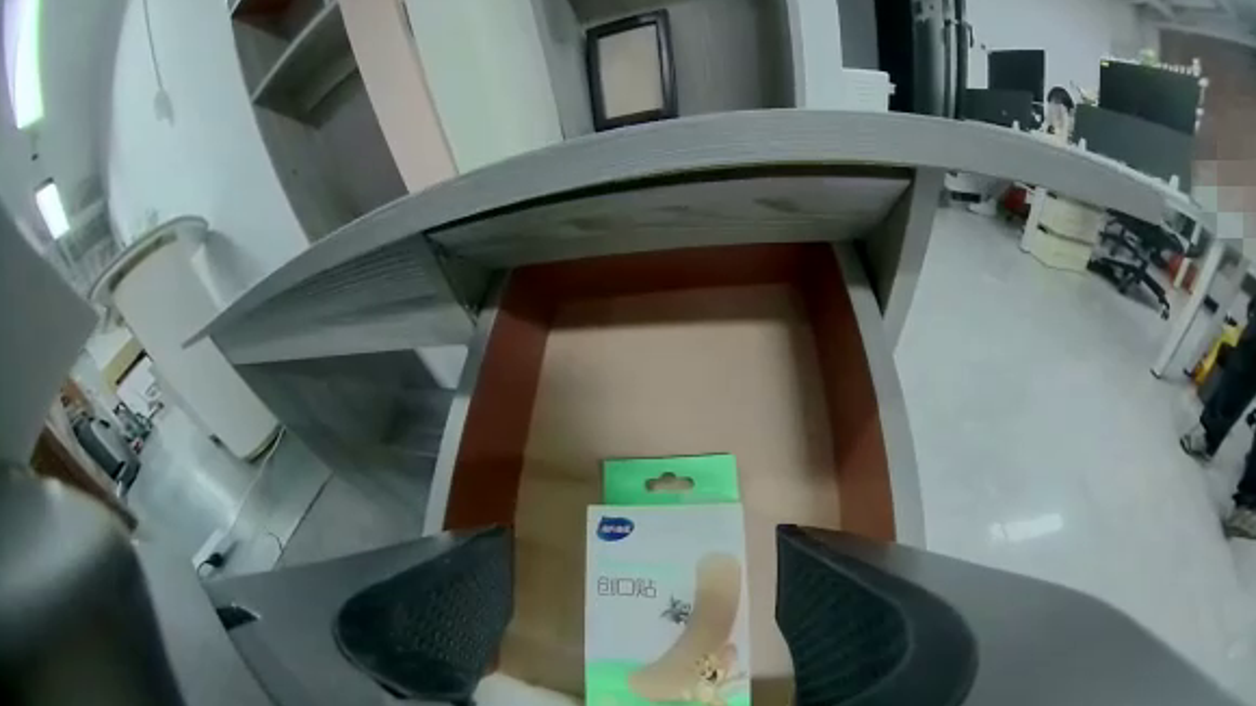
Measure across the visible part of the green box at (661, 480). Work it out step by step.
Actual span ≈ 7.0 cm
Edge pixels: (603, 480), (737, 480)
Span in pixels = 737 - 603 = 134 px
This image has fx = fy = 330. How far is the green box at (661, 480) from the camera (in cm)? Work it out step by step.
Distance from the camera = focal length × actual span / span in pixels = 330 × 7.0 / 134 = 17.2 cm
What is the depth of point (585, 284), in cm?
21.8
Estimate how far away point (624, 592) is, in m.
0.13
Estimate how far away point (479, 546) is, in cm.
7.5
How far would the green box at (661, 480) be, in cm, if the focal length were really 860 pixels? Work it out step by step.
Distance from the camera = focal length × actual span / span in pixels = 860 × 7.0 / 134 = 44.9 cm
